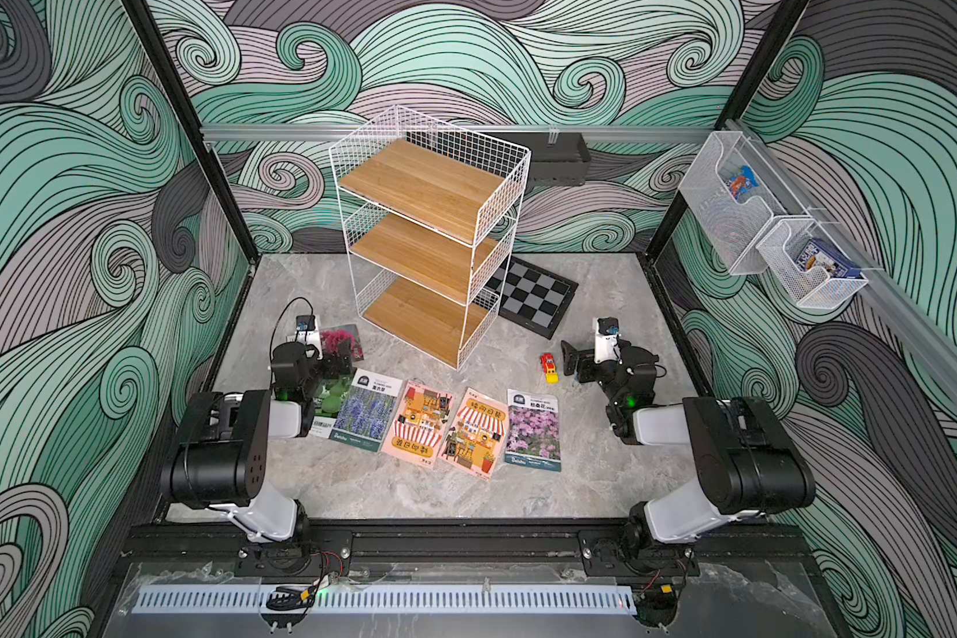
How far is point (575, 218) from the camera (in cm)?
119.7
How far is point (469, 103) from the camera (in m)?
0.936
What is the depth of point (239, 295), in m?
1.205
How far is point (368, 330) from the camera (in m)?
1.078
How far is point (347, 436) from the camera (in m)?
0.889
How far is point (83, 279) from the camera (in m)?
0.675
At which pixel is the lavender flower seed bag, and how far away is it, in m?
(365, 413), 0.925 m
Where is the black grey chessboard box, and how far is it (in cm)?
(536, 300), 109.4 cm
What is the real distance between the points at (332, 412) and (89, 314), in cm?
47.5
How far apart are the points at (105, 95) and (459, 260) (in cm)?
69.5
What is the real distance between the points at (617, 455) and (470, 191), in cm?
61.3
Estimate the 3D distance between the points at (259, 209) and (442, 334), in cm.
61.8
